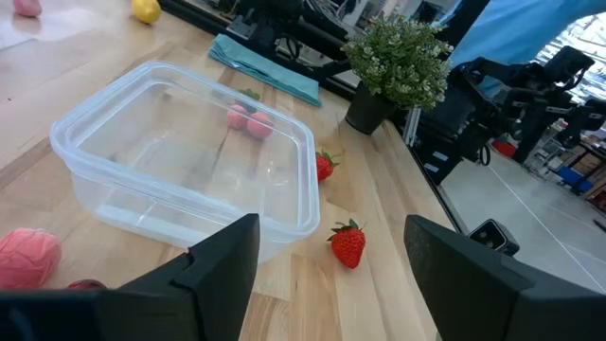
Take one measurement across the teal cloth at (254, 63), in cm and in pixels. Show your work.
Real span ≈ 22.1 cm
Edges: (213, 43), (318, 96)
Apparent span = √((318 - 213)² + (96 - 43)²) = 118 px
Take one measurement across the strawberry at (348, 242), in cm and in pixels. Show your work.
Real span ≈ 3.3 cm
Edges: (331, 236), (363, 248)
Apparent span = √((363 - 331)² + (248 - 236)²) = 34 px
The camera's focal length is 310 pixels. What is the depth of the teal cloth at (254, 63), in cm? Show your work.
Depth = focal length · real span / apparent span = 310 · 22.1 / 118 = 58.1 cm
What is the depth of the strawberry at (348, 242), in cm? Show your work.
Depth = focal length · real span / apparent span = 310 · 3.3 / 34 = 30.1 cm
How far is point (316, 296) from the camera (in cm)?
25.4
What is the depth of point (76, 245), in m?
0.196
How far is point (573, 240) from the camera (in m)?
3.145
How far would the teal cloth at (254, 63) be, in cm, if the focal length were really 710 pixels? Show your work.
Depth = focal length · real span / apparent span = 710 · 22.1 / 118 = 133.0 cm
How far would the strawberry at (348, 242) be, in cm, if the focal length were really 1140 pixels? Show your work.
Depth = focal length · real span / apparent span = 1140 · 3.3 / 34 = 110.6 cm
